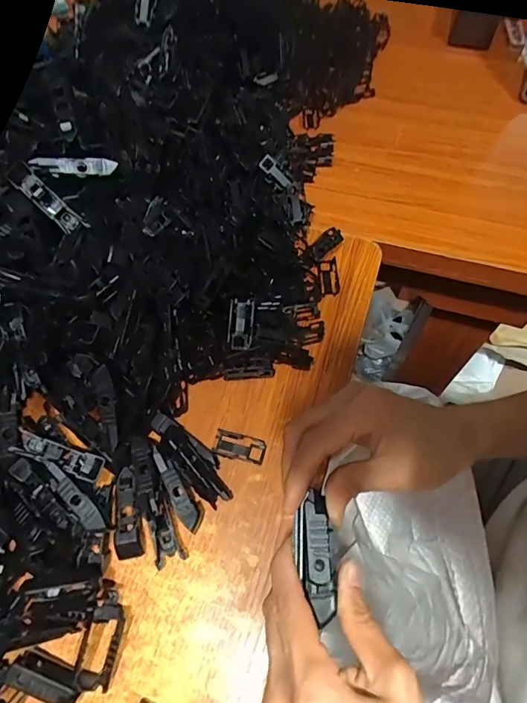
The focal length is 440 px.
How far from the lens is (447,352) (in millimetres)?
634

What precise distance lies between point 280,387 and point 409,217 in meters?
0.230

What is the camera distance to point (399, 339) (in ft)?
3.198

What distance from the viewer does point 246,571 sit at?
0.311m

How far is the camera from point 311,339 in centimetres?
38.8

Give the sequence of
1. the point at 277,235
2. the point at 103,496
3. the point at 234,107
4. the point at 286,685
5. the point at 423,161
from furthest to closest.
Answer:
the point at 423,161 → the point at 234,107 → the point at 277,235 → the point at 103,496 → the point at 286,685

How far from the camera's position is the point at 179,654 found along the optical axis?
0.291 meters

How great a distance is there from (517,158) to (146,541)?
1.738 feet

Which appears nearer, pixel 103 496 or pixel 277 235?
pixel 103 496

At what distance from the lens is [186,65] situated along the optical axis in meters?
0.441

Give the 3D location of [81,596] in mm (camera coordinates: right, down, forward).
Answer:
(-120, 161, 292)

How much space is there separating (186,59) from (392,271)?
0.980 feet

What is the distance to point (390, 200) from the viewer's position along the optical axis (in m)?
0.467

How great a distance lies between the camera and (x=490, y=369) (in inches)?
40.43

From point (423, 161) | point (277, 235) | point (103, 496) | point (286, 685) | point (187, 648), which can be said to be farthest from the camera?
point (423, 161)

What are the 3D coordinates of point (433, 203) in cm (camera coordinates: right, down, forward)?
(17.8, -15.4, 46.3)

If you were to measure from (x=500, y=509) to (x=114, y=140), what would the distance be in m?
0.459

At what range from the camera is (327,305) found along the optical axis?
15.90 inches

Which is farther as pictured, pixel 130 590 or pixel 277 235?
pixel 277 235

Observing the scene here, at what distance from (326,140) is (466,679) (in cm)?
50.3

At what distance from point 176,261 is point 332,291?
0.147m

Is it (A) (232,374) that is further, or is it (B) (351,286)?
(B) (351,286)

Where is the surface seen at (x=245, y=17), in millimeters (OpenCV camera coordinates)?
(-20, -357, 474)
